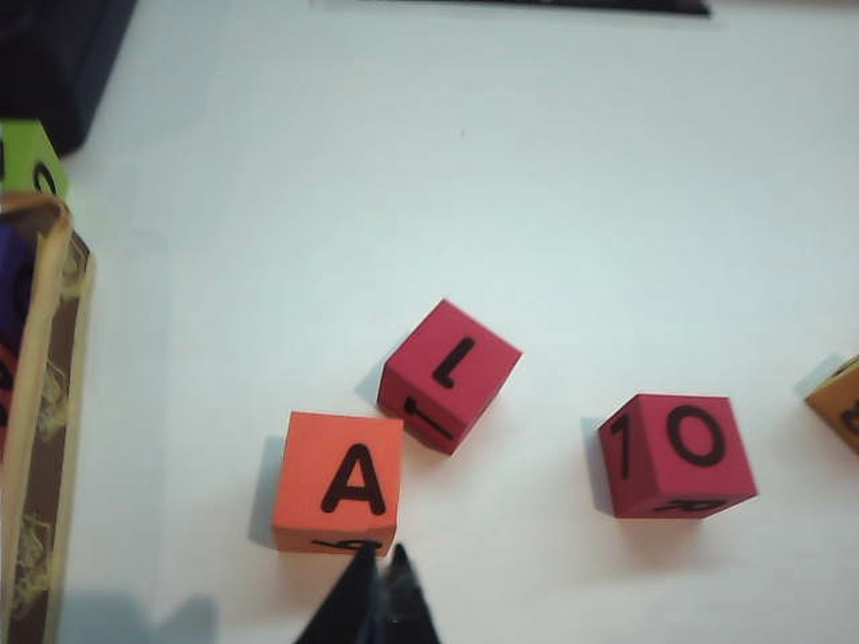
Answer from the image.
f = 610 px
Carrying the orange block located at [338, 489] to the red block located at [673, 448] means a horizontal move to the right in the frame.
For the green block located at [31, 167] to get to the red block located at [673, 448], it must be dragged across the image to the right.
The vertical direction in the picture that takes the green block located at [31, 167] to the red block located at [673, 448] is down.
Vertical direction in the photo, the green block located at [31, 167] to the orange block located at [338, 489]: down.
